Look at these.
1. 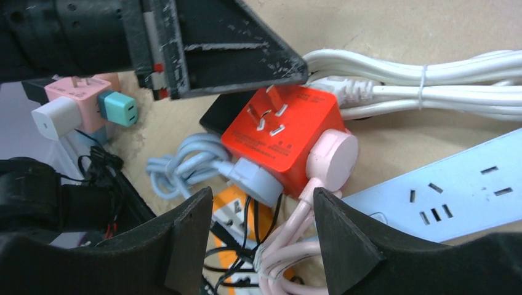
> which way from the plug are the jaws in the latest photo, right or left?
Right
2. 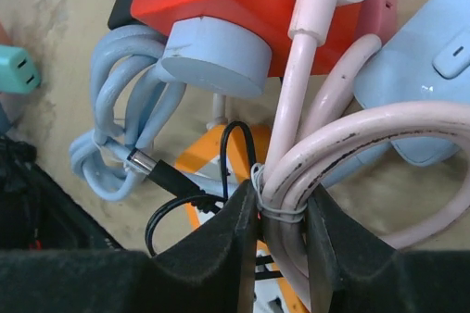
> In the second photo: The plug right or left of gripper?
Left
